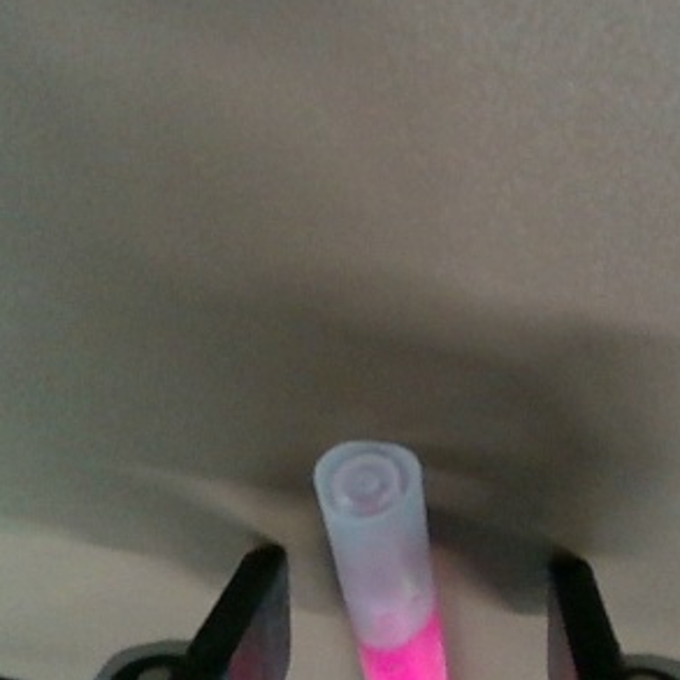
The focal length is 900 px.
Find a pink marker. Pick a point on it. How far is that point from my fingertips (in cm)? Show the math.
Where the fingertips would meet: pixel (413, 642), depth: about 16.4 cm
Pink marker: pixel (402, 667), depth: about 15.2 cm
Ahead = object depth - fingertip depth = 15.2 - 16.4 = -1.2 cm
Right of the fingertips: about -0.1 cm
Down from the fingertips: about 0.0 cm
Distance = sqrt(ahead^2 + right^2 + down^2) = sqrt((-1.2)^2 + (-0.1)^2 + 0.0^2) = 1.2 cm
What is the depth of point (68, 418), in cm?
13.2
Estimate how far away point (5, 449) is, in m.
0.138
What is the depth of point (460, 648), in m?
0.171
